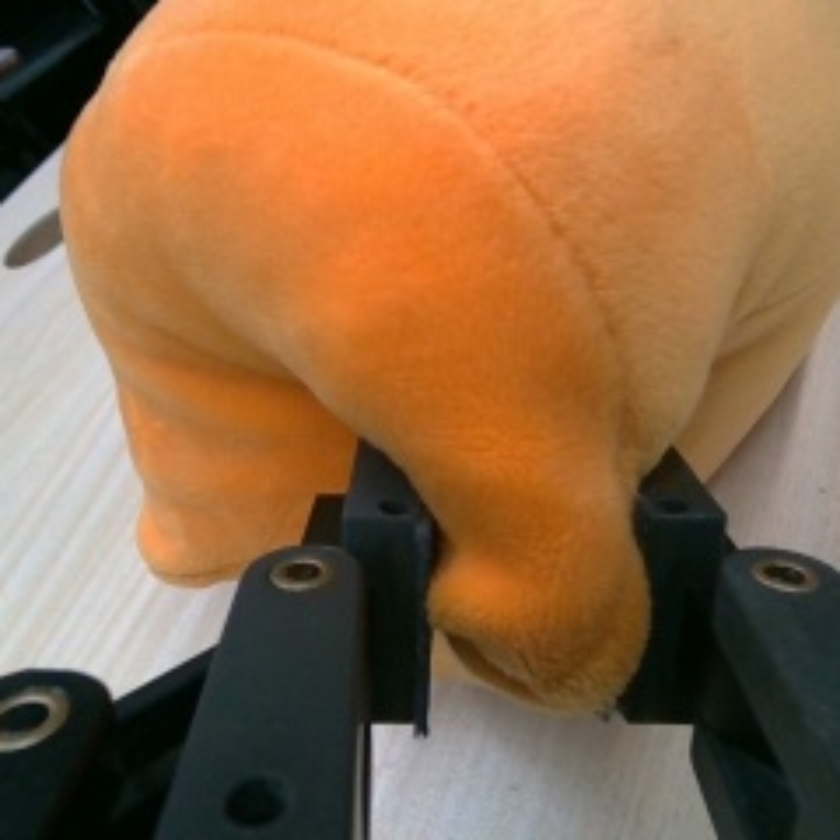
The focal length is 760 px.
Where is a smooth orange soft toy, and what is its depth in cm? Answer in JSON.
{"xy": [467, 225], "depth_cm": 6.8}
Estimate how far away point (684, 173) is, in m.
0.085
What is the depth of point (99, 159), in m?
0.080
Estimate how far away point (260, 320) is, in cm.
7.9
